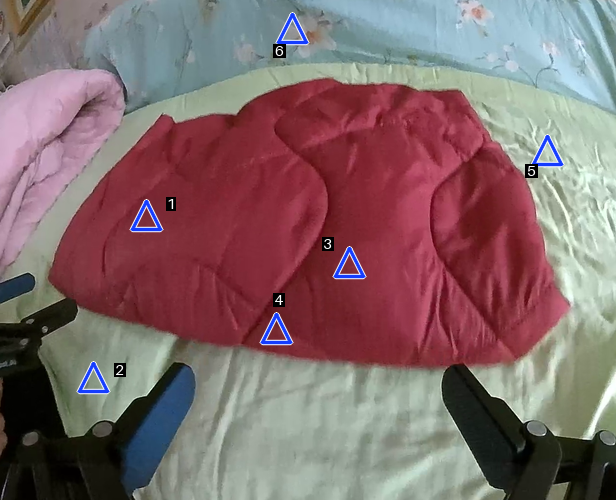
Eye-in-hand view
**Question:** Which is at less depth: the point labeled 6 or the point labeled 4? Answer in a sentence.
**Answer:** The point labeled 4 is closest.

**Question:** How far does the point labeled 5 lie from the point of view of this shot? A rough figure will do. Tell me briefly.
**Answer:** Around 11 inches.

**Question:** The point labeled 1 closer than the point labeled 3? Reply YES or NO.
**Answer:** NO

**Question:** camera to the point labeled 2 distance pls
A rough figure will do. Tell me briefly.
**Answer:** Approximately 9 inches.

